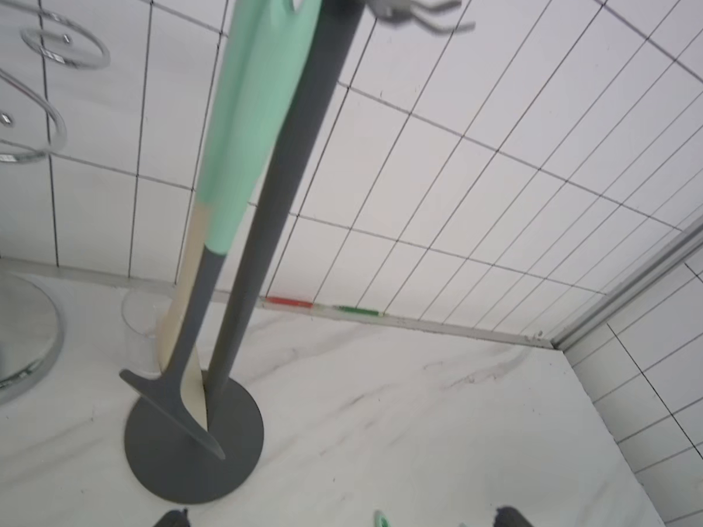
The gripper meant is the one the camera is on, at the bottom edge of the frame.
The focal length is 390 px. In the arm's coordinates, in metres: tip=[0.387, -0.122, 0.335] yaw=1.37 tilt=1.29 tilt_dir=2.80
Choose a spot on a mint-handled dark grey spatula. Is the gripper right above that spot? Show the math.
Mint-handled dark grey spatula: at (246, 131)
Spot straight below the gripper: below the picture
Offset right in the picture ≈ -0.049 m
Offset up in the picture ≈ 0.125 m
Picture right, in the arm's axes = (cos(yaw), sin(yaw)) = (cos(1.37), sin(1.37)) = (0.199, 0.980)
Picture up, in the arm's axes = (-sin(yaw), cos(yaw)) = (-0.980, 0.199)
Move = offset right × picture right + offset up × picture up = -0.049 × (0.199, 0.980) + 0.125 × (-0.980, 0.199) = (-0.132, -0.023) m
New position = tip + move = (0.387, -0.122) + (-0.132, -0.023) = (0.255, -0.145) m
Distance to move = √((-0.132)² + (-0.023)²) = 0.134 m
Lined up (within 0.02 m)? 0.134 ≥ 0.02, so no
